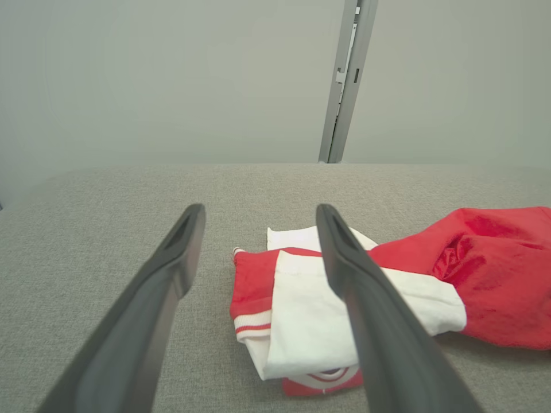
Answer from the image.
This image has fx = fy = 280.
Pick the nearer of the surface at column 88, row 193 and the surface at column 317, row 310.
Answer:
The surface at column 317, row 310.
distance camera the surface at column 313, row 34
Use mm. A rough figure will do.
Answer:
668 mm.
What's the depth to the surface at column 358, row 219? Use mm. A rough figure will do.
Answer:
369 mm.
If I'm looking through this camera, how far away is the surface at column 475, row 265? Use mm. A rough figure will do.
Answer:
243 mm.
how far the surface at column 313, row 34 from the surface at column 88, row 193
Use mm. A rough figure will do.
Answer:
612 mm.
